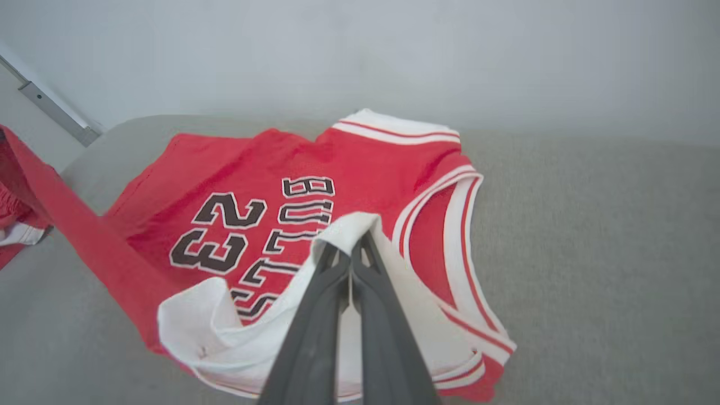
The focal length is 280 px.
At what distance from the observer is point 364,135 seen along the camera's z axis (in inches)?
11.13

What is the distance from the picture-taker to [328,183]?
0.26m

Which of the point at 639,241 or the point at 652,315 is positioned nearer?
the point at 652,315

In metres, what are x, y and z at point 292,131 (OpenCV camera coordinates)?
(-0.076, -0.079, 0.311)

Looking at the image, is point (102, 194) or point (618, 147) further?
point (102, 194)

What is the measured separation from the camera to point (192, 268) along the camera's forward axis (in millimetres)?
232

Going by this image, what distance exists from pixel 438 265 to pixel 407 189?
0.07m

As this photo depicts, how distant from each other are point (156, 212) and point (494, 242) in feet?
1.00

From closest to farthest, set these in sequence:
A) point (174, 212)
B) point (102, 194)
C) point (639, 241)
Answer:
point (639, 241), point (174, 212), point (102, 194)

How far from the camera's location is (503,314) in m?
0.17

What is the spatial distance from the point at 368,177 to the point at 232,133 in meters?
0.19

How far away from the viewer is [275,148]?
0.30 m

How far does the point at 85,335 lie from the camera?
0.22 meters

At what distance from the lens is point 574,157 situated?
0.23 m

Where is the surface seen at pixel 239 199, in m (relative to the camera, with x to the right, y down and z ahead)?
(-0.116, -0.002, 0.268)

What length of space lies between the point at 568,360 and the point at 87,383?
0.33 m

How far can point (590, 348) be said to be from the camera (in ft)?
0.49

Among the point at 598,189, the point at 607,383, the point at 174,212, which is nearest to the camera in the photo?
the point at 607,383

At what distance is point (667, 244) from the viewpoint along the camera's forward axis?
0.17 m

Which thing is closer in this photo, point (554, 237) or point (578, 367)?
point (578, 367)

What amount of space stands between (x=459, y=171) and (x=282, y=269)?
16.4cm

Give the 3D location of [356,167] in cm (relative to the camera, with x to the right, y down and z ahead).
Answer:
(-0.3, -3.2, 25.9)

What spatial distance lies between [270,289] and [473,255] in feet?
0.49
